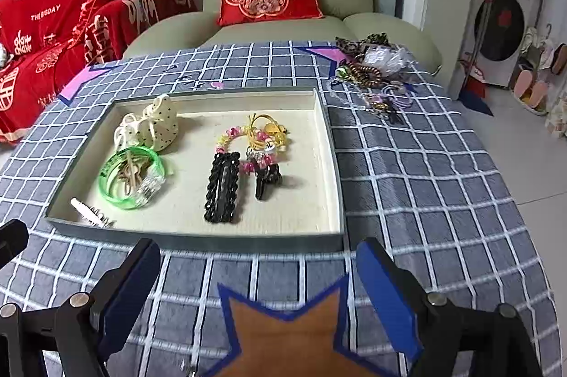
1. Is `depth(the black beaded hair clip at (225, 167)) - depth(the orange star)` negative or positive?
Positive.
2. If this were one lens of a stereo pair, which would show the smaller disparity between left and right images: the orange star or the black beaded hair clip?
The black beaded hair clip.
3. A caption banner slides in from one edge of the photo. From which edge, top or bottom, must it come to cover the orange star before the black beaded hair clip?
Bottom.
